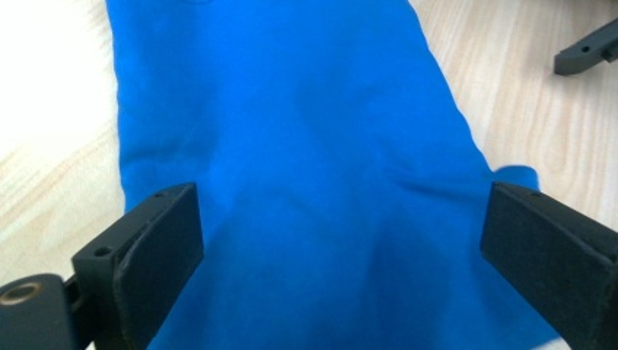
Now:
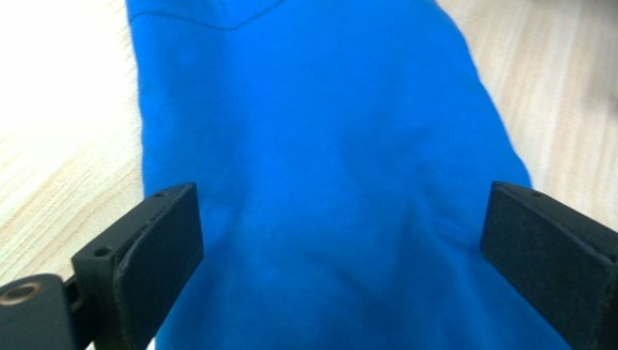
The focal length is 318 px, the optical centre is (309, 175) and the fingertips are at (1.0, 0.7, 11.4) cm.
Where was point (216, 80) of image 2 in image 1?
[187, 49]
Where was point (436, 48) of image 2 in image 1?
[388, 20]
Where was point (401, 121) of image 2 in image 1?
[355, 82]
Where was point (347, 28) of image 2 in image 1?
[308, 2]
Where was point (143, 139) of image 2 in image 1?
[119, 99]
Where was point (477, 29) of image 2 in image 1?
[430, 8]
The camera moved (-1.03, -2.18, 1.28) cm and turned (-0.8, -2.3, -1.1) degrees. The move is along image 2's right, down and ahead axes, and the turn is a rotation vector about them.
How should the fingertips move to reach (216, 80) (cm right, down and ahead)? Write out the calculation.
Match in image 1: (187, 49)
Lens distortion: small
Without the rotation = (187, 49) rotated by (0.8, 2.3, 1.1) degrees = (203, 43)
Shift in y = 43 − 80 = -37 px
Pixels from centre = 43 − 175 = -132 px
Depth = (focal length × move down − pixels from centre × move ahead) / shift = (318 × (-2.18) − (-132) × 1.28) / (-37) = (-693.24 − (-168.96)) / (-37) = -524.28 / (-37) = 14.2 cm
Right of the camera = (x − centre x) × depth / focal length = (216 − 309) × 14.2 / 318 = -4.2 cm
Down from the camera = (y − centre y) × depth / focal length = (80 − 175) × 14.2 / 318 = -4.2 cm
Offset = (right, down, depth) − fingertips = (-4.2, -4.2, 14.2) − (1.0, 0.7, 11.4) = (-5.2, -4.9, 2.8) cm
Would closing now pinch that exact spot? no
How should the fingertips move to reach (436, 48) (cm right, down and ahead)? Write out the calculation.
Match in image 1: (388, 20)
Lens distortion: small
Without the rotation = (388, 20) rotated by (0.8, 2.3, 1.1) degrees = (405, 14)
Shift in y = 14 − 48 = -34 px
Pixels from centre = 14 − 175 = -161 px
Depth = (focal length × move down − pixels from centre × move ahead) / shift = (318 × (-2.18) − (-161) × 1.28) / (-34) = (-693.24 − (-206.08)) / (-34) = -487.16 / (-34) = 14.3 cm
Right of the camera = (x − centre x) × depth / focal length = (436 − 309) × 14.3 / 318 = 5.7 cm
Down from the camera = (y − centre y) × depth / focal length = (48 − 175) × 14.3 / 318 = -5.7 cm
Offset = (right, down, depth) − fingertips = (5.7, -5.7, 14.3) − (1.0, 0.7, 11.4) = (4.7, -6.4, 2.9) cm
Would closing now pinch that exact spot? no
